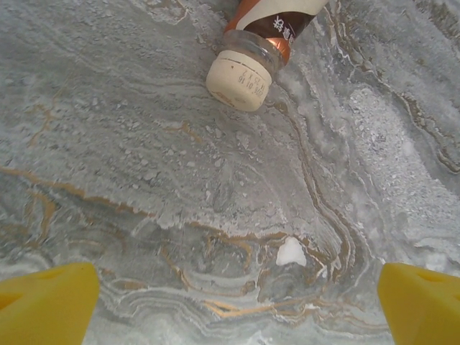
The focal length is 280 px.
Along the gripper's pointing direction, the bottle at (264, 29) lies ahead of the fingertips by 83 millimeters.
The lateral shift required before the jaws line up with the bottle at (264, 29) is 12 millimeters right.
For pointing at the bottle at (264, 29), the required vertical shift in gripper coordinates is up.
